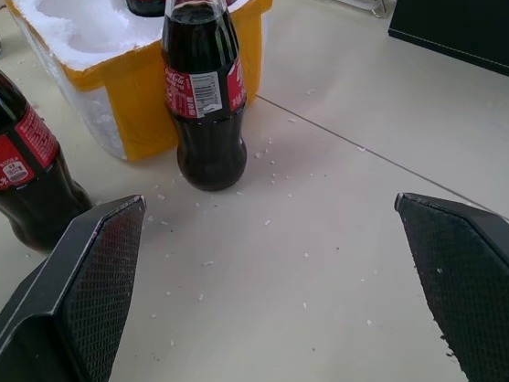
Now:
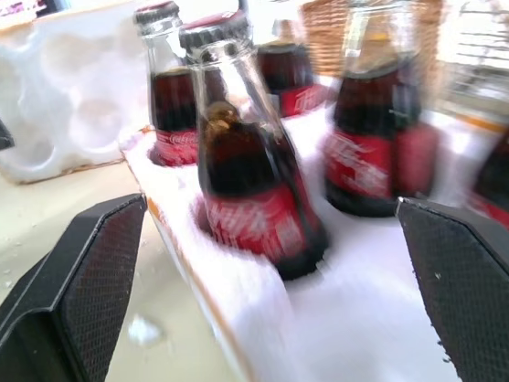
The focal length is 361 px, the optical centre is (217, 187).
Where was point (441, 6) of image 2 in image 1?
out of view
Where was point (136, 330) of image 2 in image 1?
hidden
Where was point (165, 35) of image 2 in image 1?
out of view
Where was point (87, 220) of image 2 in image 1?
on the gripper
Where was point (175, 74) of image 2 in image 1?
out of view
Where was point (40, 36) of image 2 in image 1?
out of view
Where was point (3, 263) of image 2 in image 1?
out of view
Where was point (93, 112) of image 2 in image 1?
out of view
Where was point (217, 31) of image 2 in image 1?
out of view
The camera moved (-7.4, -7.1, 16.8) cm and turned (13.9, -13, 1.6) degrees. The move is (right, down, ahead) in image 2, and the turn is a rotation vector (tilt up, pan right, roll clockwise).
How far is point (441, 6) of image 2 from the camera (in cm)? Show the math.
Match in image 1: out of view, so can't triangulate
Estimated depth ≈ 36.8 cm
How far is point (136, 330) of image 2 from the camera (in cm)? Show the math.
Match in image 1: hidden, so can't triangulate
Estimated depth ≈ 24.7 cm
